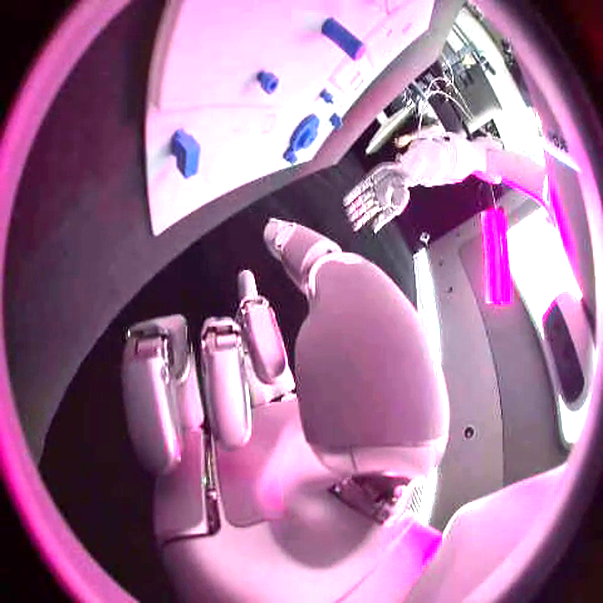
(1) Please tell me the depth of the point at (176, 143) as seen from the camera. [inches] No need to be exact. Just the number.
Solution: 3
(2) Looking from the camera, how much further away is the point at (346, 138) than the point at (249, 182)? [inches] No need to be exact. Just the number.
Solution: 8
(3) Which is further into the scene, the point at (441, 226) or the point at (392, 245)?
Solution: point at (441, 226)
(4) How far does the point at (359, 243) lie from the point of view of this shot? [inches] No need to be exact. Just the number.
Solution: 52
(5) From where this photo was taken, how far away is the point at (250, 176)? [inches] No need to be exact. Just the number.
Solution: 9
